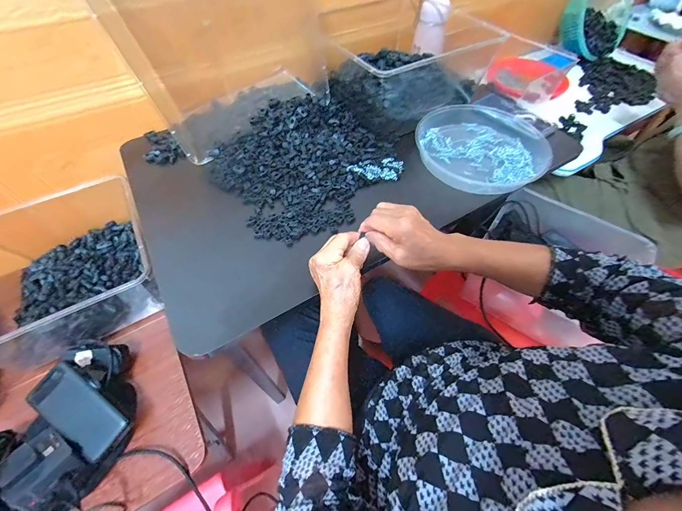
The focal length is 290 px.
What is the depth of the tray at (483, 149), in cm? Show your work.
Edges: (417, 149), (551, 149)
True size ≈ 25.6 cm
Size in pixels = 551 − 417 = 134 px
Distance = focal length × true size / size in pixels = 290 × 25.6 / 134 = 55.4 cm
